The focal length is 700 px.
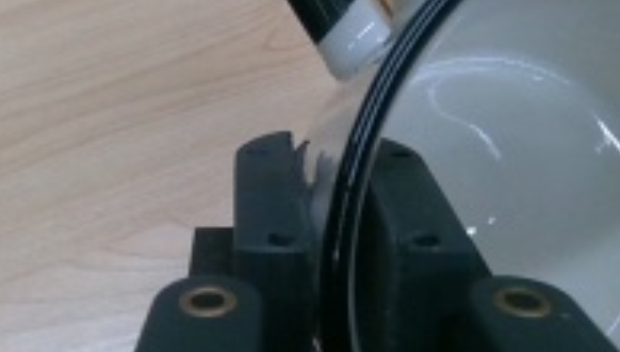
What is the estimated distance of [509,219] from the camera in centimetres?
15.7

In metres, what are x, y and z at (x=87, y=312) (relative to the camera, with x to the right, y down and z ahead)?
(-0.069, 0.042, 0.210)

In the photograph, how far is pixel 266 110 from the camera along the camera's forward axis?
0.245 m

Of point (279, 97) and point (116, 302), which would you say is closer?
point (116, 302)

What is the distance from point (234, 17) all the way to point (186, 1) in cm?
2.0

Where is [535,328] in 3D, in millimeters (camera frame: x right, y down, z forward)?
(22, 15, 70)

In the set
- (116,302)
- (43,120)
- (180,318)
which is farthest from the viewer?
(43,120)

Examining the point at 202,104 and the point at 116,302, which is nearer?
the point at 116,302

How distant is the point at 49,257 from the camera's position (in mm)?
215

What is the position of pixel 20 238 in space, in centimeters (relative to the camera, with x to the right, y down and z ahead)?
(-9.3, 2.0, 21.6)

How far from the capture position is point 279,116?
9.61 inches

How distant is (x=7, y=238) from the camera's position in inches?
8.49

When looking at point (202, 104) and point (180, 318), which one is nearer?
point (180, 318)

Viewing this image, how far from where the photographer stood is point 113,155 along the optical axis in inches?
9.11

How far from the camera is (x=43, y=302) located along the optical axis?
20.9 cm

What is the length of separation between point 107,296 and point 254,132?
74mm

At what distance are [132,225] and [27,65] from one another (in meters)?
0.074

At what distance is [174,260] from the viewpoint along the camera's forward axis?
0.219 meters

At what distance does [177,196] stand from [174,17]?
0.072 meters

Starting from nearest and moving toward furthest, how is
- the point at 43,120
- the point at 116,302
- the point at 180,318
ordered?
the point at 180,318
the point at 116,302
the point at 43,120

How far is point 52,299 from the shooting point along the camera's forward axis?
210 mm

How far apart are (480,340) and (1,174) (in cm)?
19.6

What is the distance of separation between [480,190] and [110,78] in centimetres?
14.5
